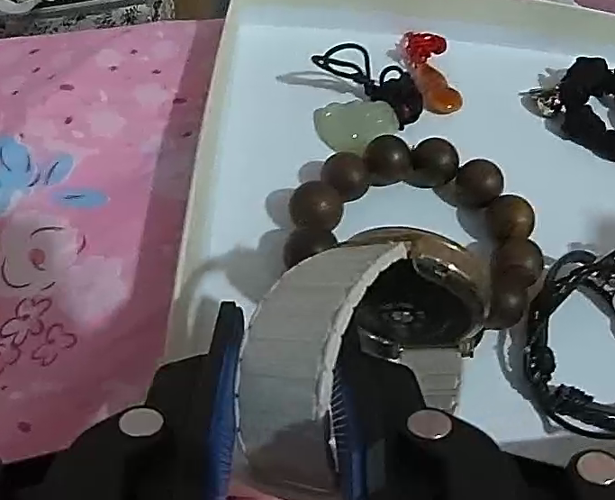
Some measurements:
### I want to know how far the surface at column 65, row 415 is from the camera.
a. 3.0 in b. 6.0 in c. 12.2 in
b. 6.0 in

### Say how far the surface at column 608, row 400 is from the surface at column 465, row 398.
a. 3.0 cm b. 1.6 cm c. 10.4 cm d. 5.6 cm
d. 5.6 cm

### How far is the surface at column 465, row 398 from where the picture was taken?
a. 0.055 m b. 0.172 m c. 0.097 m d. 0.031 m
b. 0.172 m

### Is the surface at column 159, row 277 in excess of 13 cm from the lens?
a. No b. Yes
b. Yes

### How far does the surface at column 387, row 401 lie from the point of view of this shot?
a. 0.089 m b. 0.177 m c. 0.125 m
a. 0.089 m

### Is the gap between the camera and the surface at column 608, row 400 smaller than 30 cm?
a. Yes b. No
a. Yes

